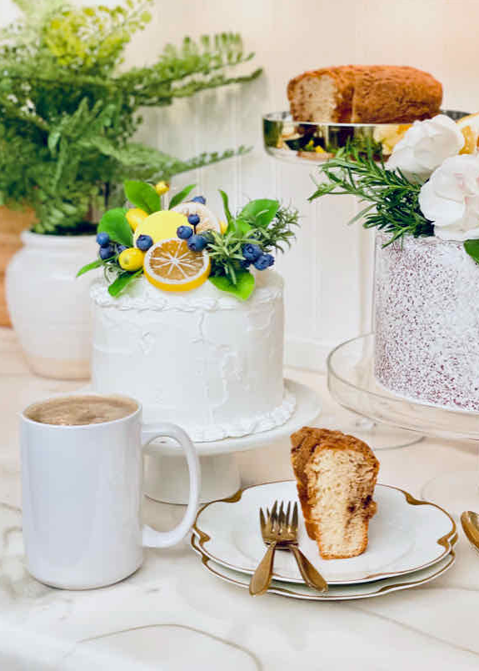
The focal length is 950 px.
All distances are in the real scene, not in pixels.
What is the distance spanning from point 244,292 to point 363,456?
0.66 ft

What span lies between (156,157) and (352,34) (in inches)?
12.3

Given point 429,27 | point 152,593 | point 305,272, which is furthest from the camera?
point 305,272

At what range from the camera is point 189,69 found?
1.35 m

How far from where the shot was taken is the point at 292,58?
134 cm

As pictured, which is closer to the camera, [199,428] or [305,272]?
[199,428]

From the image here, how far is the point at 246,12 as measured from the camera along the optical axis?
136 cm

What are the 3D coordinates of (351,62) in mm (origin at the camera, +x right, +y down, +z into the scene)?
(151, -366, 1284)

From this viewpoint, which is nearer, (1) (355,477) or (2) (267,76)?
(1) (355,477)

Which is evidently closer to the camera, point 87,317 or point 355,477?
point 355,477

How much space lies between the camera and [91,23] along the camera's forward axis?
4.72 feet

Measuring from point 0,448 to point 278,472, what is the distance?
13.1 inches

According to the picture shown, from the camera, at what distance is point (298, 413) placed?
0.98 meters

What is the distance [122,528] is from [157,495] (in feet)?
0.62

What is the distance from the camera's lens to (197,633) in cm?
72

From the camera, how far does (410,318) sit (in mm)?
838

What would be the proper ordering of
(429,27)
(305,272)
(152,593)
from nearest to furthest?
1. (152,593)
2. (429,27)
3. (305,272)

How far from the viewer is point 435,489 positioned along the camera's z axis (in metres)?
1.01

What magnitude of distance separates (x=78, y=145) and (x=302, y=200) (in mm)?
331

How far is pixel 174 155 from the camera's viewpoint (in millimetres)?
1483

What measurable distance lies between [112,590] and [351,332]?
704 mm

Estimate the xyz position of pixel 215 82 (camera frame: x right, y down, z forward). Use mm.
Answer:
(-35, -361, 1371)

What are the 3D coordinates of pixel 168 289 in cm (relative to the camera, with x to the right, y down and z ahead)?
(-7, -4, 90)
